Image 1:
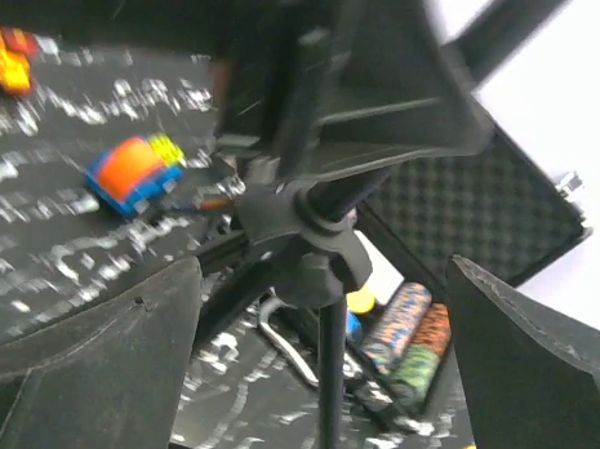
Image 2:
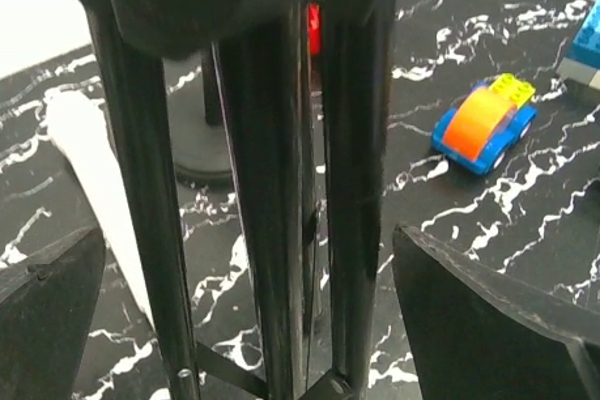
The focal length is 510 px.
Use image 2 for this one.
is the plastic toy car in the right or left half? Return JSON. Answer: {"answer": "right"}
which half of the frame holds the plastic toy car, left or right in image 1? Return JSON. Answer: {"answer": "left"}
